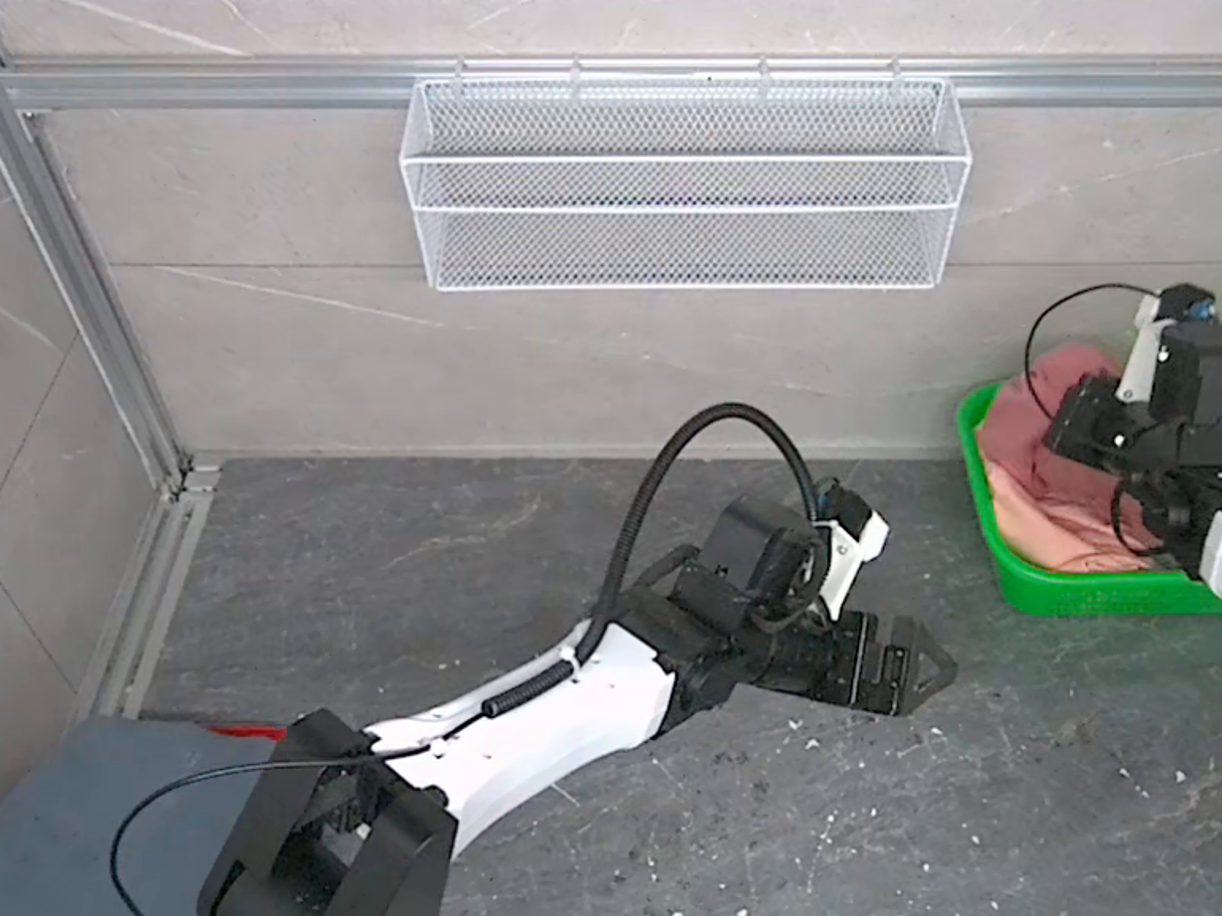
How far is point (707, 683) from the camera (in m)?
0.661
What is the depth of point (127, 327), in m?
1.132
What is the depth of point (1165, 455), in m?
0.744
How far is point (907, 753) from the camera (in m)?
1.013
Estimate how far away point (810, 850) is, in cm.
95.0
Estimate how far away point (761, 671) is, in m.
0.749
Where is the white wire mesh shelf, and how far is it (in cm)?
(604, 200), 95.5 cm
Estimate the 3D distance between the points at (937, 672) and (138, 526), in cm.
86.9
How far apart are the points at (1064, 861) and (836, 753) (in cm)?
20.4
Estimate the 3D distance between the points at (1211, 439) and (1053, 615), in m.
0.379
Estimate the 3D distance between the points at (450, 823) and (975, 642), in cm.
70.5
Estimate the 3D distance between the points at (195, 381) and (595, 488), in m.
0.430
